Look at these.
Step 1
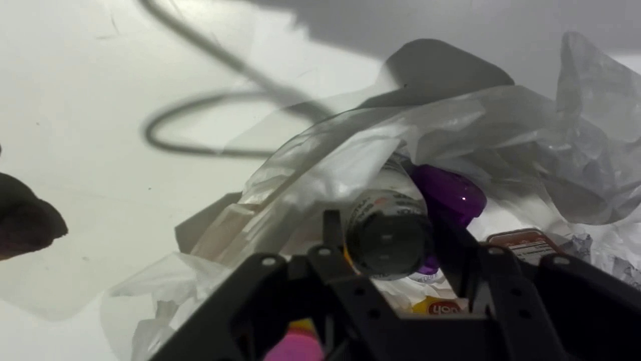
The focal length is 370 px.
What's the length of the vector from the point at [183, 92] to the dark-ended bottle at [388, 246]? 5.5 inches.
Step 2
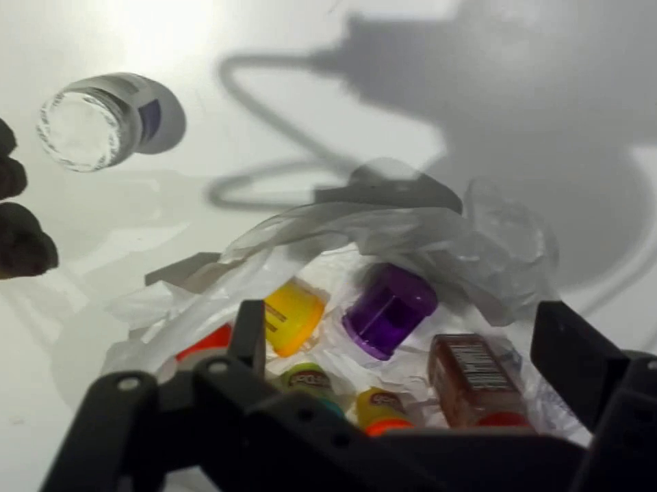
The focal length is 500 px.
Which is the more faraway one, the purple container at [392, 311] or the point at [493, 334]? The point at [493, 334].
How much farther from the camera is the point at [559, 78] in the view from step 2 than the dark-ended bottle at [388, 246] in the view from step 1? 6.8 inches.
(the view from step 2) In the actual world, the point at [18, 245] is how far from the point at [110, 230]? 2.3 inches.
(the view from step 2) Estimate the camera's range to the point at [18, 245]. 12.6 inches.
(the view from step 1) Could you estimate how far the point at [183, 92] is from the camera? 8.1 inches.
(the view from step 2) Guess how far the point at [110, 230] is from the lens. 13.7 inches.
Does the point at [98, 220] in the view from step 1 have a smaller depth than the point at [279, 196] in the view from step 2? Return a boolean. True
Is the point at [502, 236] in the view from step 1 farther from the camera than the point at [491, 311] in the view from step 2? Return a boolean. False
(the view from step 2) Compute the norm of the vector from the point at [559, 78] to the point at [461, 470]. 12.3 inches.
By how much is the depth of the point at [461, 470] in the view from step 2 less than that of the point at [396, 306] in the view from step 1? 7.9 inches.
